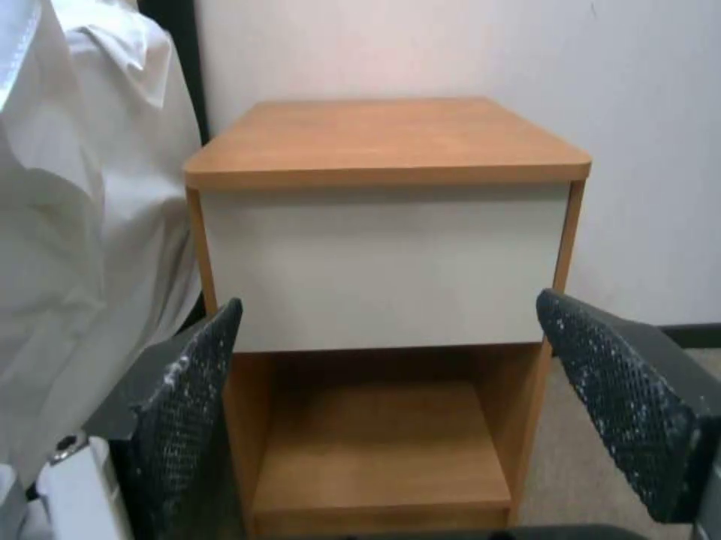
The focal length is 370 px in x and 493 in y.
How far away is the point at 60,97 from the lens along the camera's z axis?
191mm

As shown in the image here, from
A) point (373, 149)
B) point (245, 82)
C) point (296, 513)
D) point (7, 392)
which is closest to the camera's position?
point (7, 392)

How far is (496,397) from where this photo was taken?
1.922ft

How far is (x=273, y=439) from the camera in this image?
1.970 feet

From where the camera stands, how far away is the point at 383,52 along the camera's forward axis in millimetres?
612

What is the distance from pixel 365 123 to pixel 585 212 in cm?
51.2

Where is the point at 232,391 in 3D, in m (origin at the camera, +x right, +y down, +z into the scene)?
(-0.158, 0.108, 0.447)

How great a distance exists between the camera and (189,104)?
53.4cm

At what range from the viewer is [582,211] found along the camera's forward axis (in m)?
0.73

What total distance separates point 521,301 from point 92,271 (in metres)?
0.40

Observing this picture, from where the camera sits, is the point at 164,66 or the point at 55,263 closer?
the point at 55,263

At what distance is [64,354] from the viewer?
0.23 m

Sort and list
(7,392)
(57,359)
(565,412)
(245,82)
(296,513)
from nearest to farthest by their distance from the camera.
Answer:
(7,392) → (57,359) → (296,513) → (245,82) → (565,412)

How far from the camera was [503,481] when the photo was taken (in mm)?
552

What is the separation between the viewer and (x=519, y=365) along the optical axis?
50.3cm

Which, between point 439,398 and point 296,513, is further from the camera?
point 439,398

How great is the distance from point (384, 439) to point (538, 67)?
545 millimetres

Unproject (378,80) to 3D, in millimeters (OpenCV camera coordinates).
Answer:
(30, -249, 626)

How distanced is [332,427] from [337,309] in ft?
0.89

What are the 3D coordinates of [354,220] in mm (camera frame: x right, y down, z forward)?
(-7, -41, 369)

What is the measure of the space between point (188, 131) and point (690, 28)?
2.686 ft

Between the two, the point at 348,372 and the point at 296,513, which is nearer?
the point at 296,513

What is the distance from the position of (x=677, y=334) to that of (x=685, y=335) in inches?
0.67
